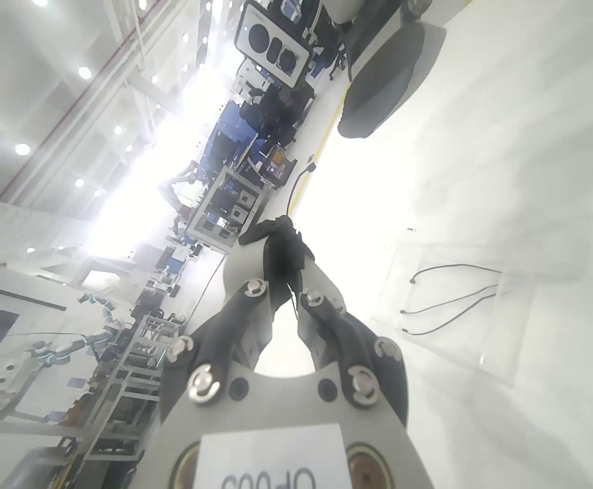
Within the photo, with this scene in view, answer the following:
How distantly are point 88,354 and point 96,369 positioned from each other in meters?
0.290

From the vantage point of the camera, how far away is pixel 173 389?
61 millimetres

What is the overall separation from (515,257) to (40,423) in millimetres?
5209

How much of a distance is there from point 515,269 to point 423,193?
14.7 cm

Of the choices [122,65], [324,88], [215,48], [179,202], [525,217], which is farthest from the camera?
[215,48]

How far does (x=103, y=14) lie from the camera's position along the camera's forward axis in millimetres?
4010

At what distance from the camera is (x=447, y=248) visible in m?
0.232

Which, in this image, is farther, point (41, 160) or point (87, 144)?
point (87, 144)

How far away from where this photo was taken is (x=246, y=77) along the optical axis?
404.3cm

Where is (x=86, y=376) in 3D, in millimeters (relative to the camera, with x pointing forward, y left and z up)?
(3103, 2981, -2004)

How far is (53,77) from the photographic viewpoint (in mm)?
3860

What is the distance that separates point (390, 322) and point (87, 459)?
437.5 cm

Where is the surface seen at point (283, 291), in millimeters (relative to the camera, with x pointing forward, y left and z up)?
(119, 1, -28)

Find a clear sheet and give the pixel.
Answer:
(463, 352)

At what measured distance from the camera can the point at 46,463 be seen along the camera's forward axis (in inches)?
103.18

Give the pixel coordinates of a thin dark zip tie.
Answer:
(293, 301)

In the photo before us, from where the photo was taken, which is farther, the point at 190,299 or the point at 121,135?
the point at 121,135

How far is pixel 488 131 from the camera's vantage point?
0.258 meters

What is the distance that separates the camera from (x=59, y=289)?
14.453 feet
